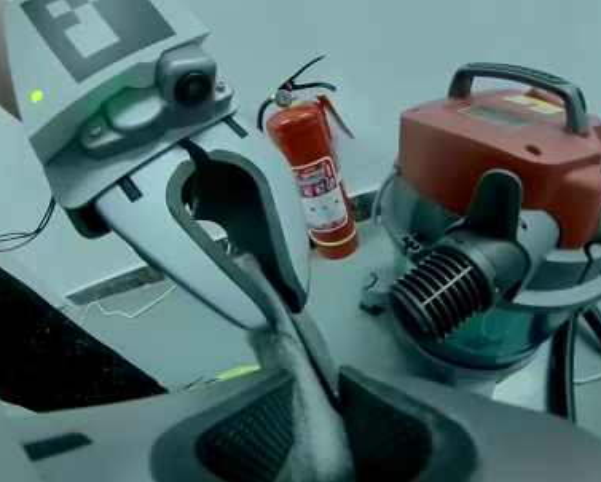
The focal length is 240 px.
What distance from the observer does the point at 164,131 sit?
0.11m

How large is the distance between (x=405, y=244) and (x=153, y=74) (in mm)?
231

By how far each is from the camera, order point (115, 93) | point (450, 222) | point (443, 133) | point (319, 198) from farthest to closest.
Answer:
1. point (319, 198)
2. point (450, 222)
3. point (443, 133)
4. point (115, 93)

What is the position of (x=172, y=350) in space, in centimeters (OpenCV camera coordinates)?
(-37.8, 31.6, 62.2)

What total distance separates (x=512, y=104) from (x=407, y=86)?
40.1 centimetres

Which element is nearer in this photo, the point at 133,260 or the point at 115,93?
the point at 115,93

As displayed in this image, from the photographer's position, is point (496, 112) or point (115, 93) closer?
point (115, 93)

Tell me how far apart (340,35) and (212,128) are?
1.682 ft

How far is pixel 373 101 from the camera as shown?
526mm

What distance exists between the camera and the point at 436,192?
184 mm

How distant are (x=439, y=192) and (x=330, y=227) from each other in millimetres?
424

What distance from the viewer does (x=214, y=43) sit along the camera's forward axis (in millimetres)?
429

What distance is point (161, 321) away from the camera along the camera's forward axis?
0.72 meters

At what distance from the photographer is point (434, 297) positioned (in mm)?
125

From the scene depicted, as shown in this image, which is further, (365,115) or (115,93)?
(365,115)

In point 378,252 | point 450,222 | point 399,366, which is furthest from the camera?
point 378,252

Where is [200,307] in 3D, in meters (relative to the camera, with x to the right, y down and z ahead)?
(-0.319, 0.206, 0.711)

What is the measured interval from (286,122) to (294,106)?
0.04 meters

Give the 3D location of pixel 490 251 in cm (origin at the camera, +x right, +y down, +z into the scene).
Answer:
(12.0, 0.6, 12.5)

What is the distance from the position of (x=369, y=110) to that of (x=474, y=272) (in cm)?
54.3

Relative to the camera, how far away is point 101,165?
0.09 m

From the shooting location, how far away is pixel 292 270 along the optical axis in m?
0.12

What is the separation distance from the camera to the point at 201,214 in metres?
0.16
